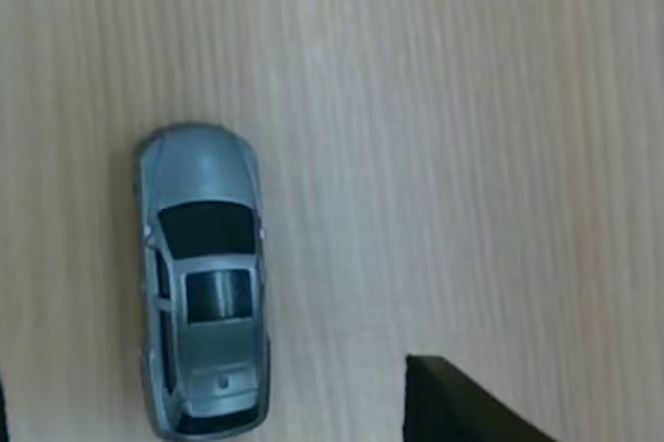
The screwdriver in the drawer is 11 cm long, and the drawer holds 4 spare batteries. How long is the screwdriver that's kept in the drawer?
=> 11 cm
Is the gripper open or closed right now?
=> Open
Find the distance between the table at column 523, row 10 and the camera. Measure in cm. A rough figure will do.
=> 20
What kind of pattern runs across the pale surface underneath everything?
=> Streaky wood grain
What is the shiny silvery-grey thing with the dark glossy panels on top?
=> A toy car
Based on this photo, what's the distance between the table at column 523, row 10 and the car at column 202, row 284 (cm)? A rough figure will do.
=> 12
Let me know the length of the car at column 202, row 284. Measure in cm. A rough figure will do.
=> 7
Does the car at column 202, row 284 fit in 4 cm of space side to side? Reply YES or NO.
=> YES
